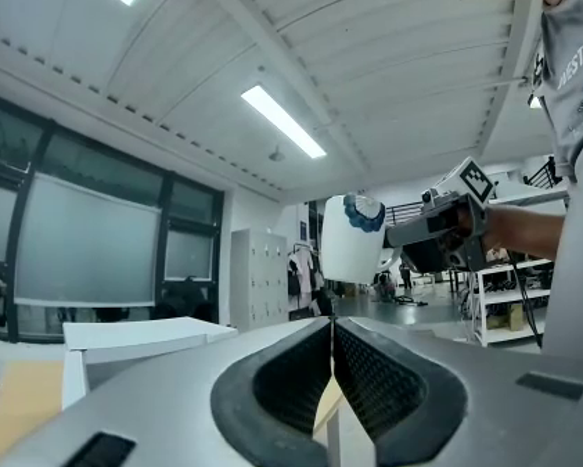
Query: Out of point column 266, row 176 and point column 141, row 209, which is closer in?
A: point column 141, row 209
B: point column 266, row 176
Result: A
Query: How far is point column 346, row 158 located from point column 266, row 176?
A: 1.6 meters
B: 0.8 meters
Result: A
Query: Tell me the distance from the viewpoint to point column 346, row 158.
A: 1.4 meters
B: 3.2 meters
C: 2.1 meters
Result: B
Query: What's the as-the-crow-flies distance from point column 420, row 255 to point column 141, row 209?
A: 3.3 meters
B: 5.0 meters
Result: A
Query: Answer this for the image: point column 344, row 24 closer to the camera than point column 272, row 262?
A: Yes
B: No
Result: A
Query: Please determine how far apart point column 344, row 24 and point column 272, row 262 are.
A: 1.6 meters
B: 2.2 meters
C: 3.2 meters
D: 4.7 meters
Result: C
